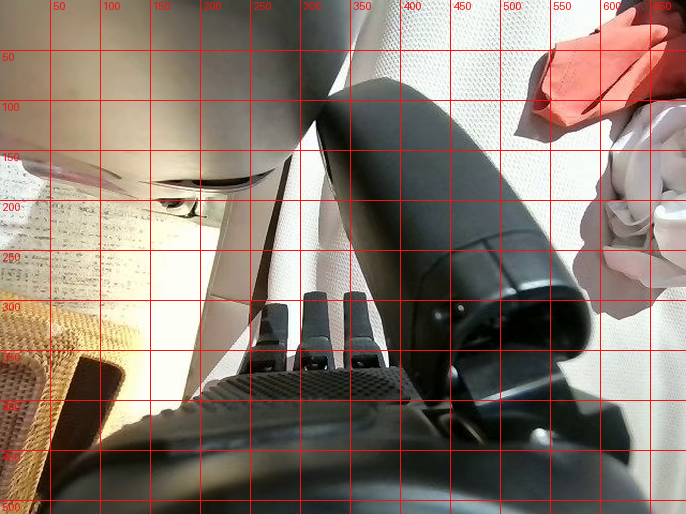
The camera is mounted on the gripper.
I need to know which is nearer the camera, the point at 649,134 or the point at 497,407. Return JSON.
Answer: {"result": "point at 497,407"}
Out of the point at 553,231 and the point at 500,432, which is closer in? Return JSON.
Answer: {"result": "point at 500,432"}
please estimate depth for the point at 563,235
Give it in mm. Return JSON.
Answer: {"result_mm": 314}
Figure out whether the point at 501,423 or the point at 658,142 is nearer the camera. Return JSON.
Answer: {"result": "point at 501,423"}
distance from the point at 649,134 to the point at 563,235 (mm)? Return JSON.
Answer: {"result_mm": 110}
